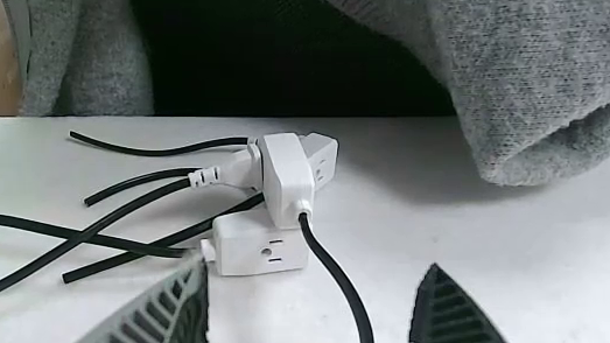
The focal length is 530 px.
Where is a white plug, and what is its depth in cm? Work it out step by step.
Location: (246, 245)
Opposite edges: (250, 211), (258, 273)
Apparent span = sqrt((258 - 250)^2 + (273 - 211)^2) = 63 px
Real span ≈ 3.2 cm
Distance = focal length * real span / apparent span = 530 * 3.2 / 63 = 26.9 cm
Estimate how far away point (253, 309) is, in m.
0.25
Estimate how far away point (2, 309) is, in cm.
25.2
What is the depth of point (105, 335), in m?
0.10
